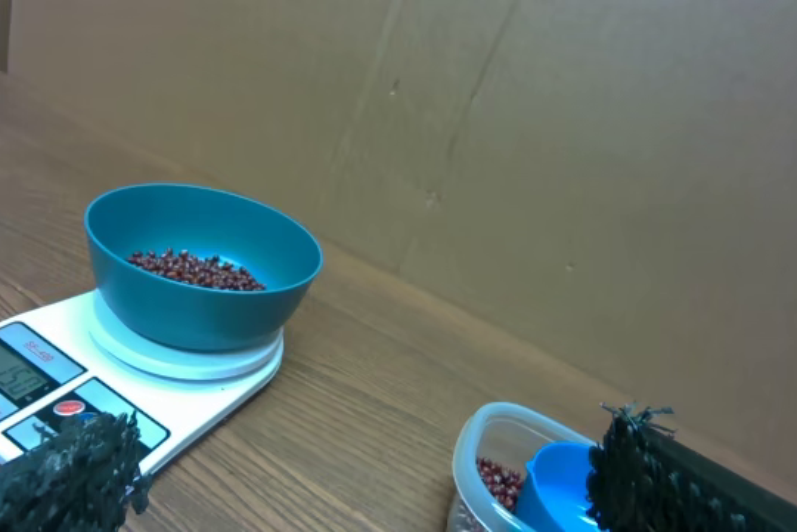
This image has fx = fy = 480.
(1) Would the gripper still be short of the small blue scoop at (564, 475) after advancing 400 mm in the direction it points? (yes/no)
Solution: No.
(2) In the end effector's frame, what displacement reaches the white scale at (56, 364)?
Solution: 7.9 in left, 4.4 in down, 6.9 in forward.
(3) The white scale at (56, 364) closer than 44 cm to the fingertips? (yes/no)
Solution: Yes.
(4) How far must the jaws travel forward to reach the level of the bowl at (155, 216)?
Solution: 12.1 in.
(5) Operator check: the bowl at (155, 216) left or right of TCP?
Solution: Left.
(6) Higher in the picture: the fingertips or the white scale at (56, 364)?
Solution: The white scale at (56, 364).
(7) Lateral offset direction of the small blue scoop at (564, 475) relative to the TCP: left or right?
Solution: Right.
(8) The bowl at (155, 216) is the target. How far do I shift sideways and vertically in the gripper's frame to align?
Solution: 7.2 in left, 2.3 in down.
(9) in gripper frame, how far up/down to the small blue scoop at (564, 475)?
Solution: 7.1 in down.
